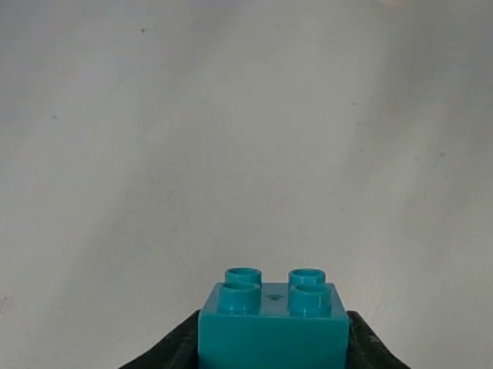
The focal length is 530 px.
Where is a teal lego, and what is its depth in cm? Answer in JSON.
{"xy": [271, 344], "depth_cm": 10.9}
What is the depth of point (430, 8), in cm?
37.7
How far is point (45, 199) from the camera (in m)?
0.351
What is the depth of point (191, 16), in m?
0.390
